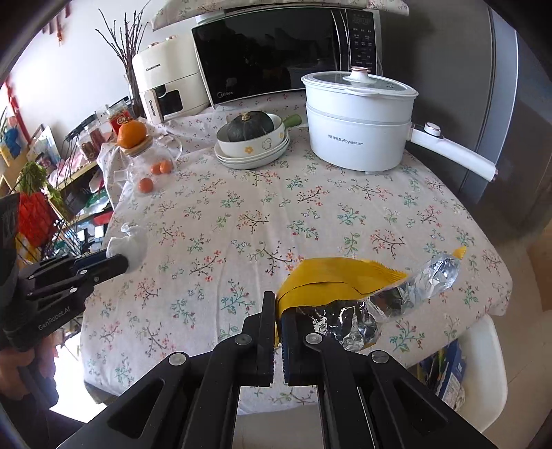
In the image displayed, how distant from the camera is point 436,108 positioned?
0.374m

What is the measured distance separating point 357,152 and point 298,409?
405mm

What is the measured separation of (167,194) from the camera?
0.438 meters

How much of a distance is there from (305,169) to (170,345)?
1.270 ft

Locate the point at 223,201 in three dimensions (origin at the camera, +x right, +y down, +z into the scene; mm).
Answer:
(-103, -79, 392)

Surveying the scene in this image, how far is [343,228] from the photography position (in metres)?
0.311

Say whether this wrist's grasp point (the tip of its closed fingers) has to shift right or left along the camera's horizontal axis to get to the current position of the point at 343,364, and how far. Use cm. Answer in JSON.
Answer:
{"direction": "right", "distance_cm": 2.2}

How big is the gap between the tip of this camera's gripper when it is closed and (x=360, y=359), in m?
0.066

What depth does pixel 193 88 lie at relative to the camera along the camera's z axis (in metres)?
0.482

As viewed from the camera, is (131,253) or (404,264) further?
(404,264)

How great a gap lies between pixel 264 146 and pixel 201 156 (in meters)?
0.222

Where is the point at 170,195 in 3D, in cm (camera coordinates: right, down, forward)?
(-24.4, -11.0, 43.6)

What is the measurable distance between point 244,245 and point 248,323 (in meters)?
0.229

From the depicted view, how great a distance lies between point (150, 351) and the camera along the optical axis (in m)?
0.229

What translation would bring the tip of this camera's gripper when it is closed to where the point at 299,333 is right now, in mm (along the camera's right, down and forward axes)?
(9, 4, -40)

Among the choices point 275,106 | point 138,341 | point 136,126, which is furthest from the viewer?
point 275,106

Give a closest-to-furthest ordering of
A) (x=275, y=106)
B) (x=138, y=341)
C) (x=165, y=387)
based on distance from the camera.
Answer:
(x=165, y=387) < (x=138, y=341) < (x=275, y=106)

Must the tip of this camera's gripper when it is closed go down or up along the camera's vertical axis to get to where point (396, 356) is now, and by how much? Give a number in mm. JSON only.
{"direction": "down", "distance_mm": 92}

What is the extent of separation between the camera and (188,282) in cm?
29.3

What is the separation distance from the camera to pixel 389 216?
1.025 feet

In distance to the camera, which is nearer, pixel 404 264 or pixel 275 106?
pixel 404 264

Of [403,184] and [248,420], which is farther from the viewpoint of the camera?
[403,184]

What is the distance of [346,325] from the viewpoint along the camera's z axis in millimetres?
111

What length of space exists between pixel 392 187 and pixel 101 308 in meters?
0.594

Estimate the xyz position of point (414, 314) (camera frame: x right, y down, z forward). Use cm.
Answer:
(17.0, 8.8, 21.3)

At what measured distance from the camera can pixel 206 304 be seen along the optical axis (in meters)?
0.268

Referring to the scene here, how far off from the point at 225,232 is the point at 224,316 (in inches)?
5.55
